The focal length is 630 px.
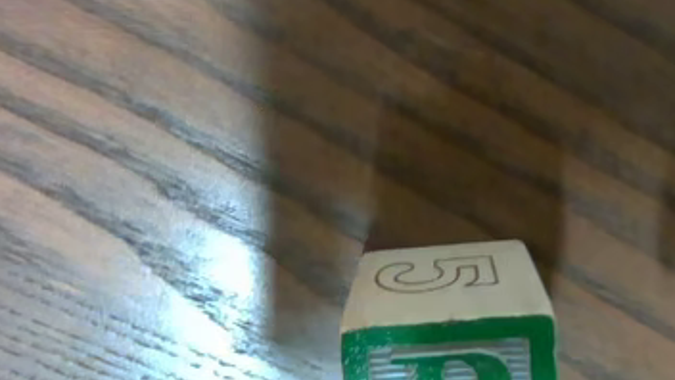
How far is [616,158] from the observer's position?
0.10 m

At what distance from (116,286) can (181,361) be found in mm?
19

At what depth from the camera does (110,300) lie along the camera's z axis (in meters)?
0.12

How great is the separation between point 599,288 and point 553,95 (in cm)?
3.8

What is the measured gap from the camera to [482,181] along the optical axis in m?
0.11

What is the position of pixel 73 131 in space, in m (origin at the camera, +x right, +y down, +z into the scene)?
(-0.045, -0.010, 0.117)

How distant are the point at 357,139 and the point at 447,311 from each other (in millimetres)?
37

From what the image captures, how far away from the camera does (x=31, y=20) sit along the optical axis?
0.369 ft

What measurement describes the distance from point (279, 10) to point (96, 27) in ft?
0.10

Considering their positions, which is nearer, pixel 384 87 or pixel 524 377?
pixel 524 377

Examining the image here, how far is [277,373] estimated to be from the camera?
4.86 inches

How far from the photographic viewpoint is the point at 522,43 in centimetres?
10.2

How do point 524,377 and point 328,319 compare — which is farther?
point 328,319

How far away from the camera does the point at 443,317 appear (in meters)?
0.08

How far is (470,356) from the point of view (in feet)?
0.28

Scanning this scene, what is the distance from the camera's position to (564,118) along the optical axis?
0.10 m

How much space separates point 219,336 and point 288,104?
1.84 inches

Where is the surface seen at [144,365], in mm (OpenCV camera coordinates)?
(-37, 34, 127)

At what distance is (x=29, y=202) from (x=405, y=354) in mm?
76

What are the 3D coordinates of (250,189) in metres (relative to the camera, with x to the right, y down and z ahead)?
(-0.015, 0.000, 0.115)
